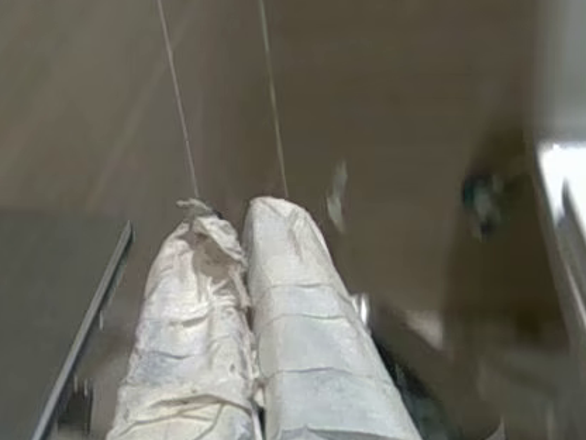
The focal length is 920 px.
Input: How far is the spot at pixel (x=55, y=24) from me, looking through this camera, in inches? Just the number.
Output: 19.4
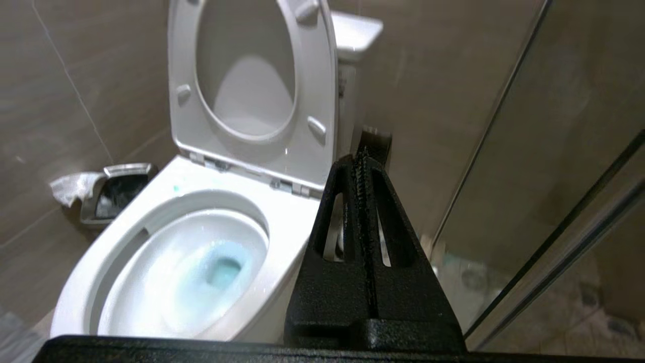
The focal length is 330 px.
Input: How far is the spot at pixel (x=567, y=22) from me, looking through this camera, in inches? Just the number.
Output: 24.0
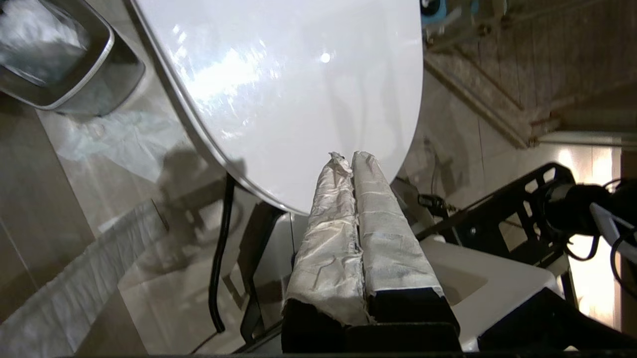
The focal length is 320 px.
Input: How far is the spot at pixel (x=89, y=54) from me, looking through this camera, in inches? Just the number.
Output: 19.8
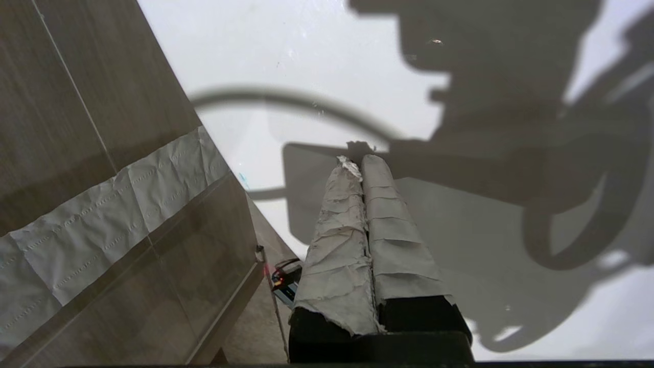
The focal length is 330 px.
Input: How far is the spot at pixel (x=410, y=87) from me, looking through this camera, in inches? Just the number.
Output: 4.5
